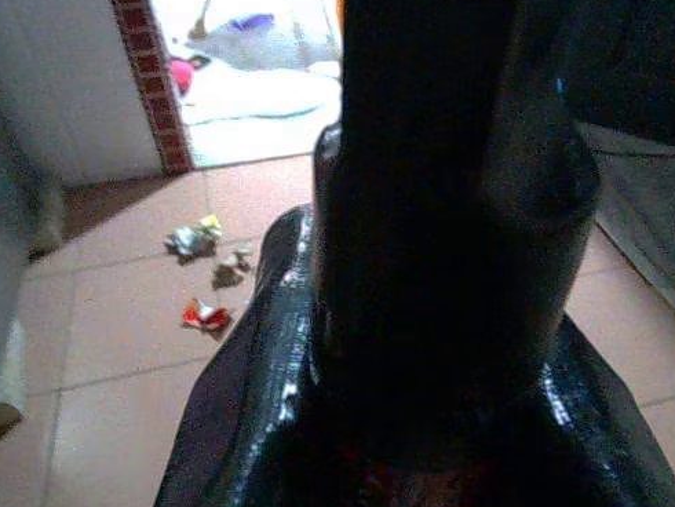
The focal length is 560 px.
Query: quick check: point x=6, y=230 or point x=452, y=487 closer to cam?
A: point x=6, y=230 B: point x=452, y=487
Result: B
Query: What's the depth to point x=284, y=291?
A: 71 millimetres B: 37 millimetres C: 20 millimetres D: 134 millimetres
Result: A
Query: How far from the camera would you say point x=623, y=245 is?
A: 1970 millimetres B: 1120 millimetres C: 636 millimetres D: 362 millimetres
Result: B
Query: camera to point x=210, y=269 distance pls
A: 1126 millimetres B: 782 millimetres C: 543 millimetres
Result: A
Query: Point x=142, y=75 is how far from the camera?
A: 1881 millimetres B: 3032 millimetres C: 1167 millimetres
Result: C
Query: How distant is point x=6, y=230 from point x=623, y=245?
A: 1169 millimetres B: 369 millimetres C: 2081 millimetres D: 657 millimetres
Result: A
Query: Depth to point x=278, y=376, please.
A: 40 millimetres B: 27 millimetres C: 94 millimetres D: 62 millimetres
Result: D
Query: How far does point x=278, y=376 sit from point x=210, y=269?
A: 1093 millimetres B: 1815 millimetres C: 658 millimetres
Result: A
